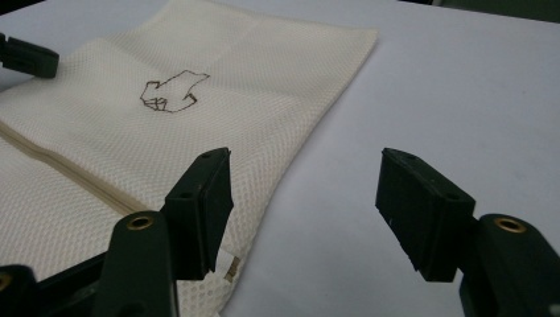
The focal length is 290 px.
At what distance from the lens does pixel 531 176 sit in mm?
197

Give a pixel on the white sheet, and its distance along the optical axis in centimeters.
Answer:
(462,85), 26.7 centimeters

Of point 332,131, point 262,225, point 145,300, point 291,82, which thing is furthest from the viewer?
point 291,82

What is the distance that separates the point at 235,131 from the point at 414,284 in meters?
0.163

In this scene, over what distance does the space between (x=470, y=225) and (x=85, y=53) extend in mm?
405

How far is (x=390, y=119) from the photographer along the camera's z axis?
24.0 centimetres

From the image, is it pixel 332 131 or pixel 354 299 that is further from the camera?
pixel 332 131

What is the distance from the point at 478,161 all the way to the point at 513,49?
186 mm

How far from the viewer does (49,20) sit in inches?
16.22

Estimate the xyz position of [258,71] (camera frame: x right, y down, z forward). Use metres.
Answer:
(-0.022, -0.087, 0.290)

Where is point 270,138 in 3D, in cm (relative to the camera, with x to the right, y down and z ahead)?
(-0.7, -1.6, 22.7)

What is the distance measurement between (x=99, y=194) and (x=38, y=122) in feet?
0.405

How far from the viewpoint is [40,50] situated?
0.284 metres

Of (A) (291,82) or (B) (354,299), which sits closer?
(B) (354,299)

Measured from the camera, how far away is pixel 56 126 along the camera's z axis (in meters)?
0.253

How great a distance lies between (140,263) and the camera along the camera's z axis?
5.7 cm

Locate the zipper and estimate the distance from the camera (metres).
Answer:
[65,169], 0.216 metres

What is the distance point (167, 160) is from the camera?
217 mm

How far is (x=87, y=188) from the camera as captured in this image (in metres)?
0.203
